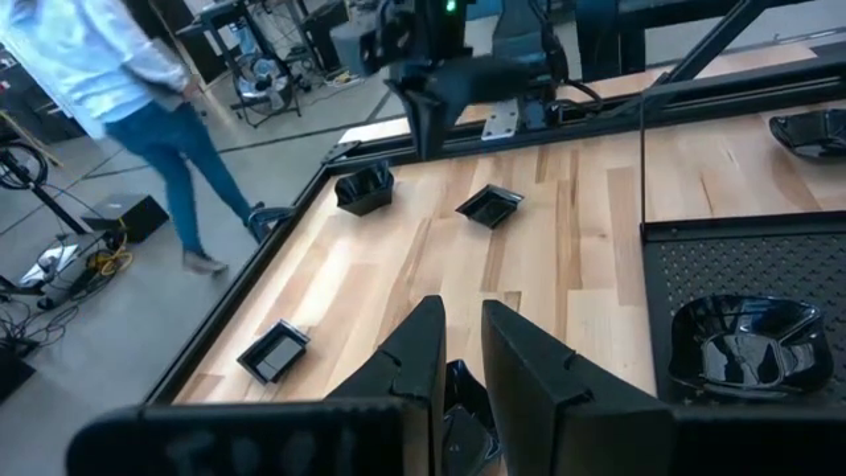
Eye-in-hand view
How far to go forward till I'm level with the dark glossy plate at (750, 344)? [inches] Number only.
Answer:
6.7
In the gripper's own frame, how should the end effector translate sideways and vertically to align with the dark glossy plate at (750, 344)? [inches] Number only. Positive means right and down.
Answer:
+8.9, +4.8
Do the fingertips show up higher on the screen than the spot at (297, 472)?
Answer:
yes
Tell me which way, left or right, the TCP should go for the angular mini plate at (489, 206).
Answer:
right
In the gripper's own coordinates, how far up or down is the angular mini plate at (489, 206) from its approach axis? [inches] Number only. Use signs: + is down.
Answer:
+3.4
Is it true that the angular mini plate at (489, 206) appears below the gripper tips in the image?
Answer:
no
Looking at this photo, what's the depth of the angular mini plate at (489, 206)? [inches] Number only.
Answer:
20.9
